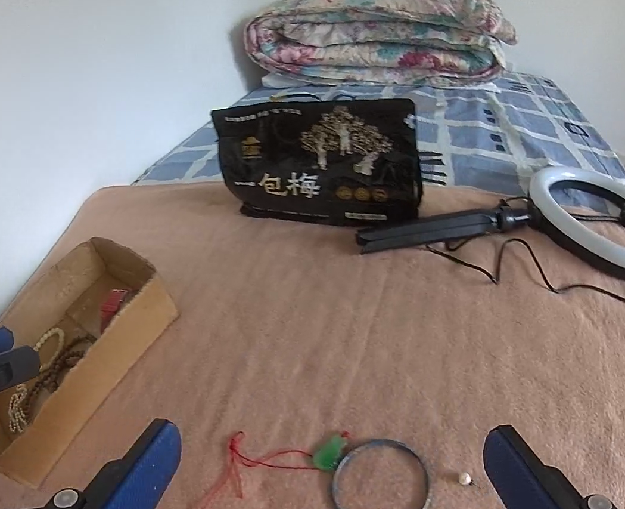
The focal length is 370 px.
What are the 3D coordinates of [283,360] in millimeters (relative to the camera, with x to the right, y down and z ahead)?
(-25, 91, 307)

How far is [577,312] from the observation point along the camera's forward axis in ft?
0.969

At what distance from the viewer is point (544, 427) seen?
217mm

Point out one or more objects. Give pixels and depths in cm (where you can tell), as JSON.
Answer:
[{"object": "green pendant", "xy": [329, 452], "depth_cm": 23.6}, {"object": "dark bangle", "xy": [379, 486]}]

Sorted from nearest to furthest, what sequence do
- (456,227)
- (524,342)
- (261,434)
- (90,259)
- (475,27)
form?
(261,434) → (524,342) → (456,227) → (90,259) → (475,27)

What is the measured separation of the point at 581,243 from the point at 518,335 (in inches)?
6.21

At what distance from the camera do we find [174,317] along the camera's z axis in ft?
1.196

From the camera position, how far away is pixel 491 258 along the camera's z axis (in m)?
0.367

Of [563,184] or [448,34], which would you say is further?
[448,34]

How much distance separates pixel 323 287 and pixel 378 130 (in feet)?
0.556

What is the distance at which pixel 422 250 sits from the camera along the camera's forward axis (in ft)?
1.278

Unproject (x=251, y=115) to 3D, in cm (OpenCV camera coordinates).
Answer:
(-6.9, -16.1, 39.6)

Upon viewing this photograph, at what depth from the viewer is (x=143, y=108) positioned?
2.351 feet

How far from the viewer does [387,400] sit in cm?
26.3

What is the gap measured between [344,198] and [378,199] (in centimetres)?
3.8

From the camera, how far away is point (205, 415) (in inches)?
10.78

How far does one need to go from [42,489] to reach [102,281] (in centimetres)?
26.8
